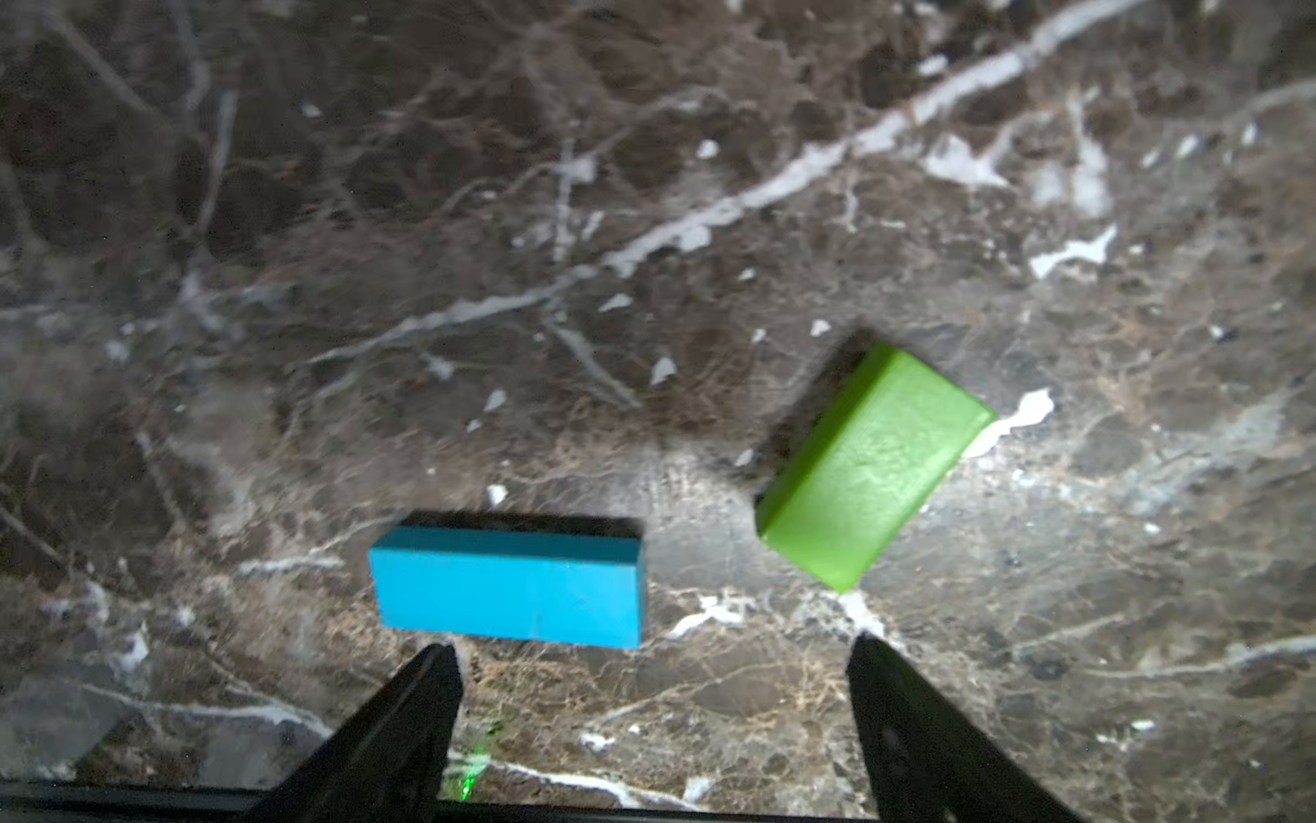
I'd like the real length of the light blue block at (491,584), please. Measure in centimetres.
Somewhere around 9.0 centimetres.
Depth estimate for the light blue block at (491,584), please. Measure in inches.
Maybe 5.7 inches.
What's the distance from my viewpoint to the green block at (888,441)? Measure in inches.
The camera is 4.6 inches from the green block at (888,441).
